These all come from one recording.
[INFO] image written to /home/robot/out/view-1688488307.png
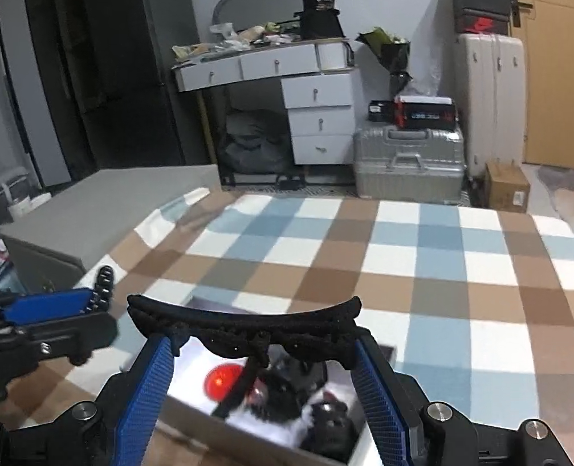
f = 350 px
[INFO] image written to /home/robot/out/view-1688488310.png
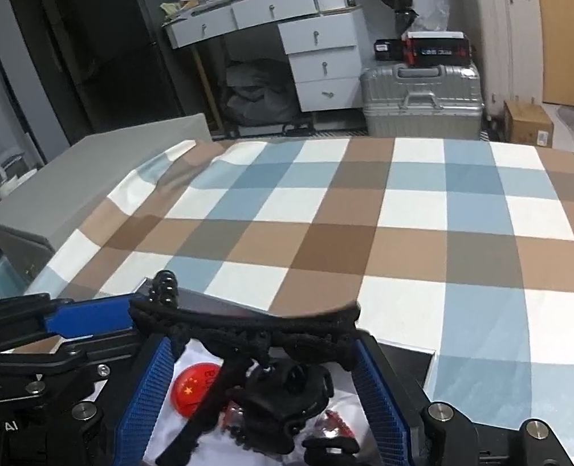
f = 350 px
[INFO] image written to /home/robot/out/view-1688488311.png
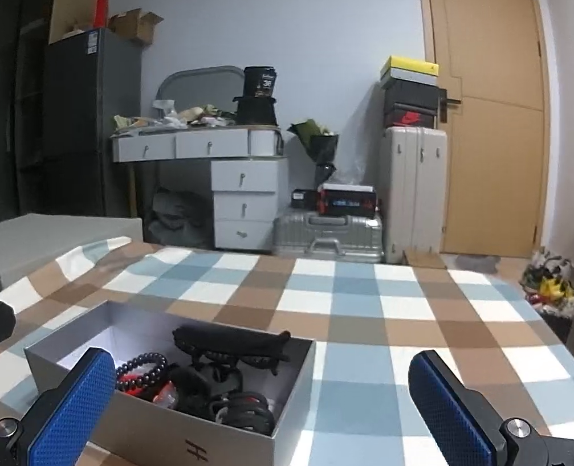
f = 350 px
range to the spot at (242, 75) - 77 inches
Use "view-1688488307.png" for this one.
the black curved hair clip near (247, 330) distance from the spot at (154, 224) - 18 inches
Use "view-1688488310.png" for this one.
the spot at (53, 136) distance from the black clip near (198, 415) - 122 inches
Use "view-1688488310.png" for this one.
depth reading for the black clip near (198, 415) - 7 inches
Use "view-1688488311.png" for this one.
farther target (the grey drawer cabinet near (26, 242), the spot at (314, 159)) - the spot at (314, 159)
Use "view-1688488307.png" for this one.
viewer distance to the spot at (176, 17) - 70 inches
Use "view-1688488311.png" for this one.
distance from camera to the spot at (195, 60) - 80 inches
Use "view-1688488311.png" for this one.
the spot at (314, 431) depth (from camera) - 9 inches
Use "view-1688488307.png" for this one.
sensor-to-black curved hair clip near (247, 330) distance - 5 inches
